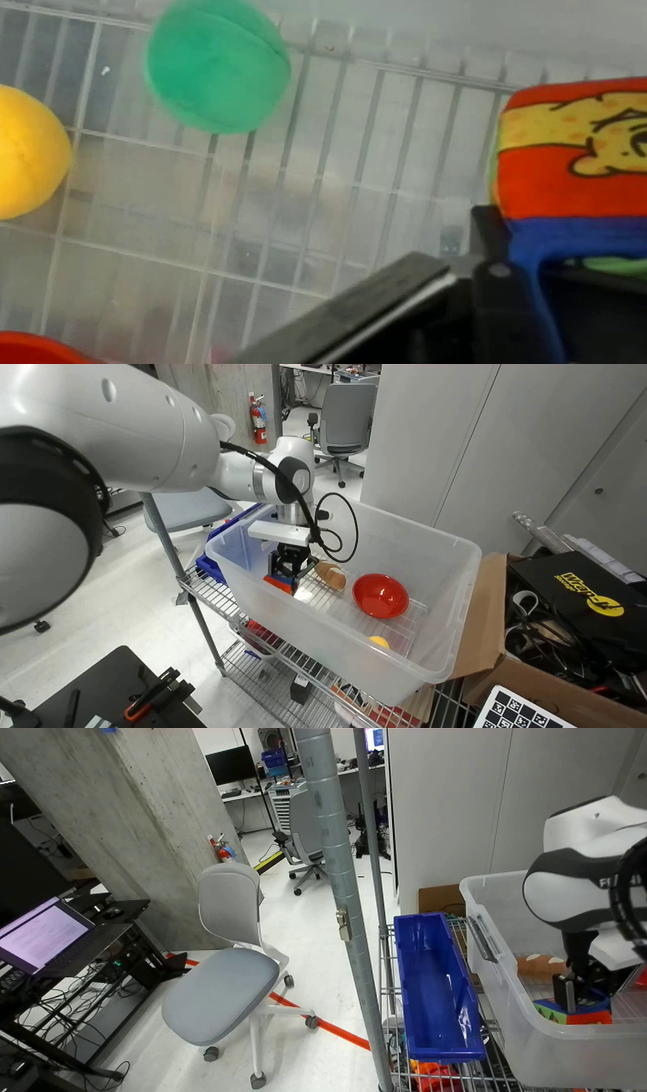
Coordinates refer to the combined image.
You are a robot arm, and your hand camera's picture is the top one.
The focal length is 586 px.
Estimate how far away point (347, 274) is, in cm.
29.9
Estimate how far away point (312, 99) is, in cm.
30.2
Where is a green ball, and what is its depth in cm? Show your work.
Position in the image: (218, 62)
Opposite edges: (179, 120), (254, 7)
Apparent size = √((254 − 179)² + (120 − 7)²) = 136 px
True size ≈ 6.1 cm
Depth = focal length × true size ÷ apparent size = 586 × 6.1 ÷ 136 = 26.3 cm
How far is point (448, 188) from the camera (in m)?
0.292
